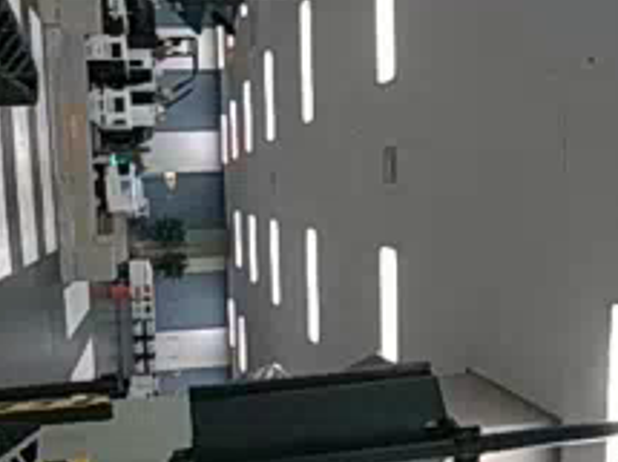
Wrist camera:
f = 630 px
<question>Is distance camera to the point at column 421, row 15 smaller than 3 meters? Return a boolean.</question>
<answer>False</answer>
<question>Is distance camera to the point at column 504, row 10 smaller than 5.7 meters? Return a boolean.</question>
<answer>True</answer>
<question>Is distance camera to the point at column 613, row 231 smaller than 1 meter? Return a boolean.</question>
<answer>False</answer>
